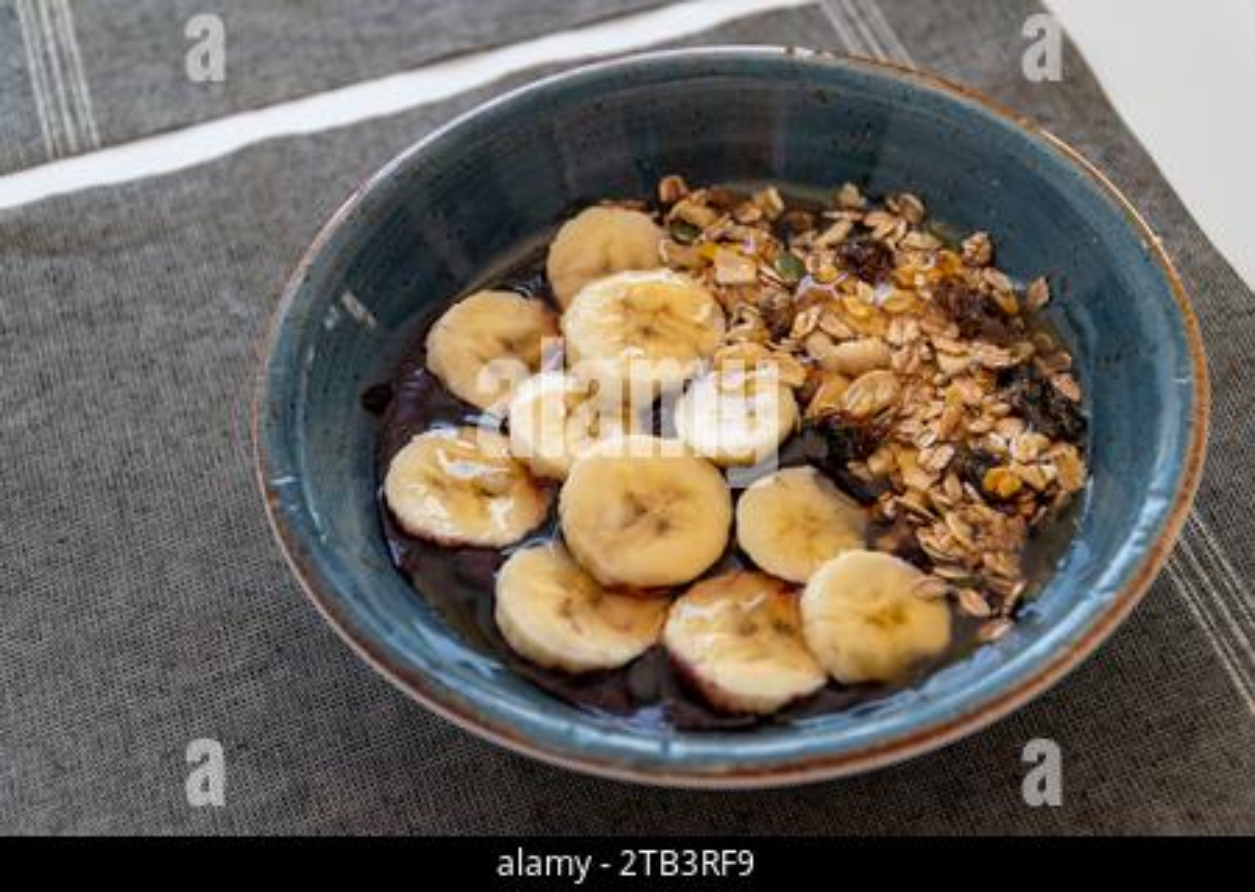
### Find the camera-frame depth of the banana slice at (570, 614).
40.7 centimeters

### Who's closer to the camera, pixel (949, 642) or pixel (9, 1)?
pixel (949, 642)

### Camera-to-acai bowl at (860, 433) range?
43.2 centimeters

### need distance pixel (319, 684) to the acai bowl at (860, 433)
11.2 centimeters

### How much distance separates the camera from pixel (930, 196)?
46.3 centimeters

